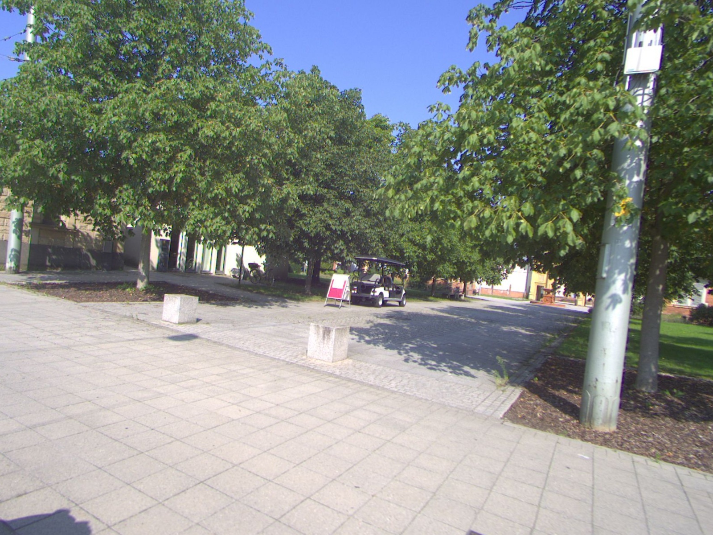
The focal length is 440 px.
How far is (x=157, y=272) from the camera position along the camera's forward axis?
20135mm

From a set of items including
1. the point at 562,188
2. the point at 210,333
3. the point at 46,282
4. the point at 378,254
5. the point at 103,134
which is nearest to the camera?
the point at 562,188

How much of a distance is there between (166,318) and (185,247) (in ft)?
46.7

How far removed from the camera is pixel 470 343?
1035 centimetres

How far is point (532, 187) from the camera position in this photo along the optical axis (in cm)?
553

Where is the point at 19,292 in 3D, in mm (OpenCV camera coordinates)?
(-8212, 587, 10380)

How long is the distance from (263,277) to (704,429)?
61.5ft

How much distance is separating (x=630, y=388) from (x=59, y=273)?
56.9 feet

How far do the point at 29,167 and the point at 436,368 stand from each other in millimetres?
8872

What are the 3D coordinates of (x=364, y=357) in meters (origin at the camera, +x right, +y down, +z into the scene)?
(0.13, 1.41, 7.16)

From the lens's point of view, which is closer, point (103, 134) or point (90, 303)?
point (103, 134)

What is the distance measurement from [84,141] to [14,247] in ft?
21.4

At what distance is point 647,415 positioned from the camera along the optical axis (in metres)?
5.60

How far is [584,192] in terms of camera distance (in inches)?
196

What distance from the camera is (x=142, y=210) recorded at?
9.56 meters

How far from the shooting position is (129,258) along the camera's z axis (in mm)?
20330

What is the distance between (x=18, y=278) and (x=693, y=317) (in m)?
46.6

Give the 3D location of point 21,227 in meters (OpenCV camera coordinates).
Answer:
(-10.72, -1.24, 13.65)

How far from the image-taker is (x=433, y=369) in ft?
22.7

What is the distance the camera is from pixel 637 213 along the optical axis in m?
4.67

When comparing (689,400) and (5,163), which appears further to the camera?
(5,163)

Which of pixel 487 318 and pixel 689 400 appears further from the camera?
pixel 487 318

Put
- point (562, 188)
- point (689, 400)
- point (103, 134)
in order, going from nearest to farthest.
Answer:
point (562, 188), point (689, 400), point (103, 134)
